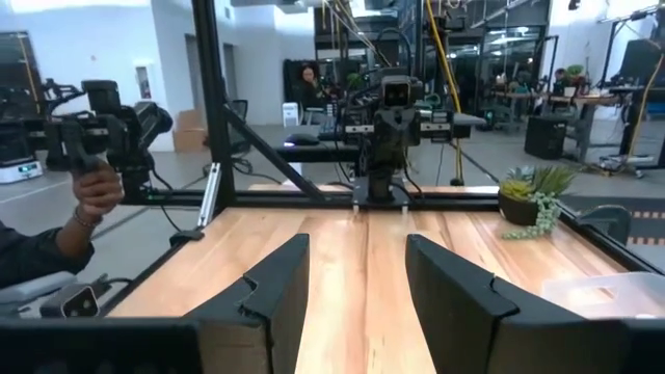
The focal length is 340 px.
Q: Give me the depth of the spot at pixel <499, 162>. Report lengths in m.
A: 4.542 m.
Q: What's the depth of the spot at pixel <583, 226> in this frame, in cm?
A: 61.1 cm.
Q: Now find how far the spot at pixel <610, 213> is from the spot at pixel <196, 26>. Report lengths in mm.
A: 870 mm.
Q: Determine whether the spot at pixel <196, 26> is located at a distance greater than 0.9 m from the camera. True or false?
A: False.
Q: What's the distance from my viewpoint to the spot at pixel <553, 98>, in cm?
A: 479.6 cm.
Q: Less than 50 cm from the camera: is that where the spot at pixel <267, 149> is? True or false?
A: False.
